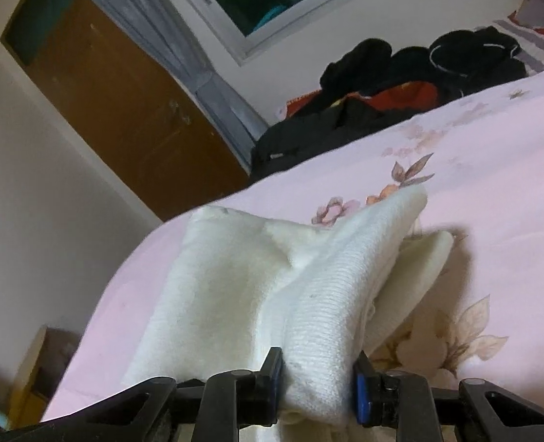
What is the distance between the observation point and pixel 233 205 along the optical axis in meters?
0.548

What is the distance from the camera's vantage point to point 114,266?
7.806 ft

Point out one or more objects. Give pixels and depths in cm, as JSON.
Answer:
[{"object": "pink bedsheet", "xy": [537, 186], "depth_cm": 22.0}]

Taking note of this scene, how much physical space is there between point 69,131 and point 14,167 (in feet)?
1.656

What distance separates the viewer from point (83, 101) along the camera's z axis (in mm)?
2146

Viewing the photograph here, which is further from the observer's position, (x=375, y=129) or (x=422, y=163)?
(x=375, y=129)

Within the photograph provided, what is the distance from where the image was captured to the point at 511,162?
254 mm

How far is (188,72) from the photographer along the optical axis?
176.7cm

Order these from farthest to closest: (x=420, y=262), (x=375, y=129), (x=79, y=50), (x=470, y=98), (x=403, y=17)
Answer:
(x=79, y=50) → (x=403, y=17) → (x=375, y=129) → (x=470, y=98) → (x=420, y=262)

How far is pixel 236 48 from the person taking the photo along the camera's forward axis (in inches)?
70.85

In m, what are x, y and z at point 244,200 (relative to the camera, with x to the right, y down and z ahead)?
(-0.040, -0.030, 0.529)

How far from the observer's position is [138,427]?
0.062 m

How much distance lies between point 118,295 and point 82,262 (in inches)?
75.33

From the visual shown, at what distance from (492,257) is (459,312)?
0.149ft

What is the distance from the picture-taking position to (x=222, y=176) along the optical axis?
7.589 ft

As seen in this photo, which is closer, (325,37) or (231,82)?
(325,37)

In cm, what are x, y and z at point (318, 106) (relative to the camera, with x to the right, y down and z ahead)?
(16.1, -42.0, 128.2)

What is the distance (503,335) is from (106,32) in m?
2.362
